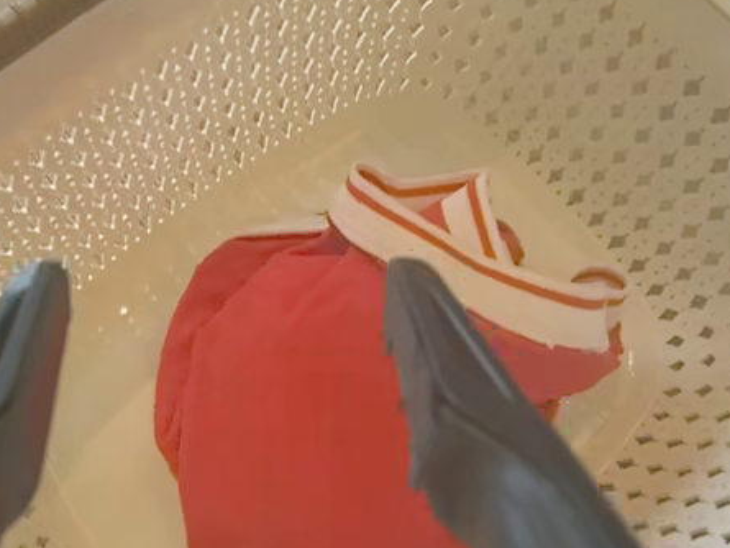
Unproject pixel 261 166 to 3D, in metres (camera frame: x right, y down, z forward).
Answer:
(-0.043, -0.044, 0.324)

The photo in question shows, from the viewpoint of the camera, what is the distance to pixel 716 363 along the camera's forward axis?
0.310m

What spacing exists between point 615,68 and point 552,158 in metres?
0.058

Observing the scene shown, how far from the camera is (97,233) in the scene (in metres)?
0.278

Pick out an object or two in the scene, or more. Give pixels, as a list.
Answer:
- white striped trim band (469,261)

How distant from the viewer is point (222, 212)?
0.323 metres

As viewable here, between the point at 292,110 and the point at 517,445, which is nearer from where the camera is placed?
the point at 517,445

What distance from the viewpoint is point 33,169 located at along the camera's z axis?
226 mm

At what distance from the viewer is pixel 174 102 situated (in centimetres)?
25.3

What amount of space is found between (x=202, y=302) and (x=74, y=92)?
93 millimetres

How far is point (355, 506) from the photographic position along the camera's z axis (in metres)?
0.262

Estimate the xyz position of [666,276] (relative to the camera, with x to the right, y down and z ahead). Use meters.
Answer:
(0.113, 0.000, 0.325)

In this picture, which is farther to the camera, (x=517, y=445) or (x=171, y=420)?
(x=171, y=420)

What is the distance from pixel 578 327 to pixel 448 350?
188mm

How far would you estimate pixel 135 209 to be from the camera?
0.284 metres

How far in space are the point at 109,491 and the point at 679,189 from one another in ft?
0.769

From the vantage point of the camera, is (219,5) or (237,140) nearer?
(219,5)

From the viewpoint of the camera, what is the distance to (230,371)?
263 mm
